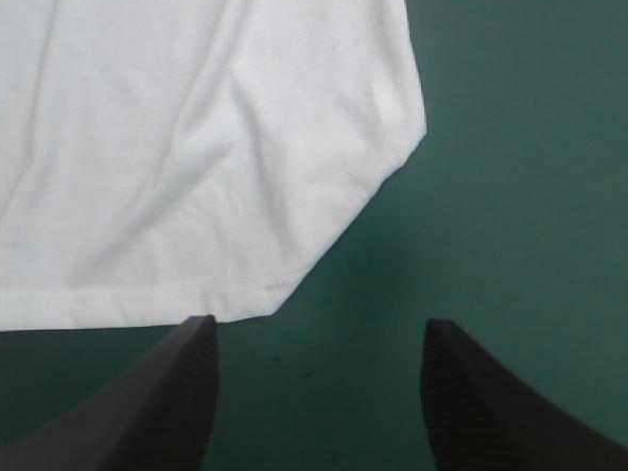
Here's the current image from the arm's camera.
> Depth estimate for the spot at pixel (x=483, y=397), please.
[1] 1.8 cm [2] 4.0 cm [3] 0.8 cm [4] 8.7 cm
4
> How much is the distance from the spot at pixel (x=483, y=397) to the T-shirt @ (x=178, y=146)?
[1] 23.4 cm [2] 12.2 cm
1
> Is the T-shirt @ (x=178, y=146) more distant from the camera than 69 cm?
[1] Yes [2] No
2
> Is the spot at pixel (x=56, y=339) nearer than 40 cm to the camera or not?
[1] No [2] Yes
2
> Estimate the camera's range to the spot at pixel (x=521, y=45).
[1] 26.9 cm [2] 16.1 cm
1
